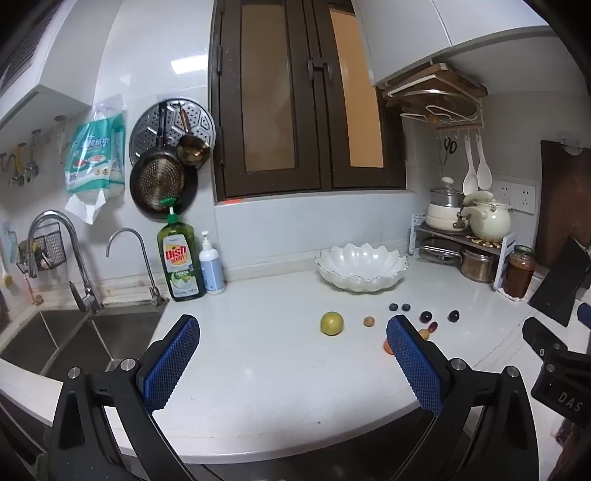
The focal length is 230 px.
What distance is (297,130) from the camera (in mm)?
717

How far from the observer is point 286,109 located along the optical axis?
0.698 m

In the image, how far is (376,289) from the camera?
568 mm

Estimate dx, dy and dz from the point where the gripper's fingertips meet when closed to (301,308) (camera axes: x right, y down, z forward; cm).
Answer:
(2.2, 10.7, 42.6)

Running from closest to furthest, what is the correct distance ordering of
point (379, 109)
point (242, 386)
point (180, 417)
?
point (180, 417) < point (242, 386) < point (379, 109)

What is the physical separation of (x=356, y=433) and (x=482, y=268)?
0.629m

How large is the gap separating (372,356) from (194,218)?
2.011 ft

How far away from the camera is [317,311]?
537 millimetres

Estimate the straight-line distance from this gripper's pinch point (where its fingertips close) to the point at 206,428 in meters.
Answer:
0.277

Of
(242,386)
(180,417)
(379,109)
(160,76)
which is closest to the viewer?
(180,417)

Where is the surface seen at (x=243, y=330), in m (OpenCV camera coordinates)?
(-0.109, 0.176, 0.478)

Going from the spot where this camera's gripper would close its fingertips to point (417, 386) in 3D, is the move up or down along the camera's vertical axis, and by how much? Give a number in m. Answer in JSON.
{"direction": "down", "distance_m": 0.021}

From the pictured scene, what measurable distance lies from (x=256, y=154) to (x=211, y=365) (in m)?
0.653

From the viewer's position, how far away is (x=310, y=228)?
75.9 centimetres

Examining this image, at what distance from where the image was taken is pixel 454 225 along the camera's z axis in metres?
0.631

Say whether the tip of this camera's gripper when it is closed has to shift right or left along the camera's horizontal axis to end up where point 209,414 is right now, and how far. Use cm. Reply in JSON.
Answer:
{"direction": "left", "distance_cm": 12.7}

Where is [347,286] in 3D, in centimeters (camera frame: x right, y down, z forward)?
(14.5, 9.4, 58.4)

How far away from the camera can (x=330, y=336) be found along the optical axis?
0.441 m

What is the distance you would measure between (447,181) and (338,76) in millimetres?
572

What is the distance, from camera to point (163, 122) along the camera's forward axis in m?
0.527

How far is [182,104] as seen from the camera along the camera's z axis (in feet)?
1.740

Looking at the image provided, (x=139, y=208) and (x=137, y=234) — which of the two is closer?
(x=137, y=234)

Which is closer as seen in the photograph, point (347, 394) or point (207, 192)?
point (347, 394)

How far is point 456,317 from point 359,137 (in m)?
0.718

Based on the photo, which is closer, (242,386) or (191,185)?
(242,386)

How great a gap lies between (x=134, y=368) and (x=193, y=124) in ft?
2.294

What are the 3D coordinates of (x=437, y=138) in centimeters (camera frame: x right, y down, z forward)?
(57.4, -44.3, 68.2)
